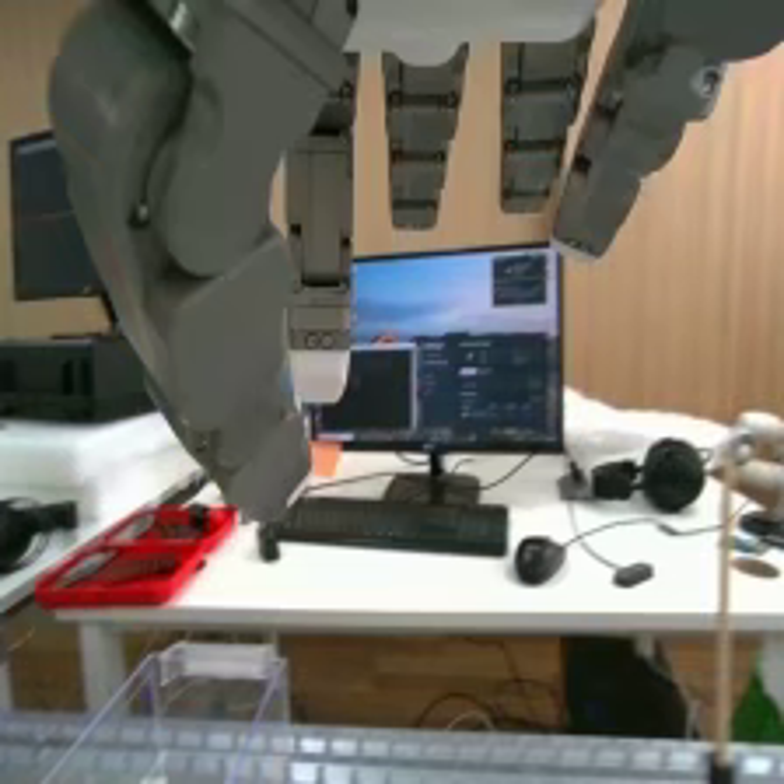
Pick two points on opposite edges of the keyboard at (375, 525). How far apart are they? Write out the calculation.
Physical span ≈ 40.6 cm
Opposite edges: (285, 521), (505, 531)
Span in the image = √((505 − 285)² + (531 − 521)²) = 220 px
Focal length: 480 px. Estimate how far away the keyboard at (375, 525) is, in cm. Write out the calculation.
Depth = focal length × physical span / span in the image = 480 × 40.6 / 220 = 88.6 cm
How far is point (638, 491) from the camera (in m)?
0.947
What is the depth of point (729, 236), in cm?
230.3
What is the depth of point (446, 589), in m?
0.700
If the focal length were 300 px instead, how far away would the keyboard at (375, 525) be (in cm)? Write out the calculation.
Depth = focal length × physical span / span in the image = 300 × 40.6 / 220 = 55.4 cm
